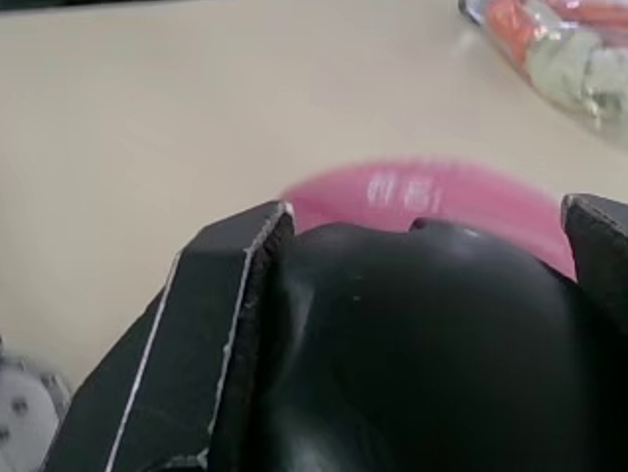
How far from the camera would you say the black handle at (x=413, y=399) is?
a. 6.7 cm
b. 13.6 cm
a
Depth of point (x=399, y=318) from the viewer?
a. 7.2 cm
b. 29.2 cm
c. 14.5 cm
a
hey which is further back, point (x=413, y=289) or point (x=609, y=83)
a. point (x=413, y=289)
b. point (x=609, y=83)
b
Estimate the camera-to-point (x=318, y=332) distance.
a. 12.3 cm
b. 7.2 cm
b
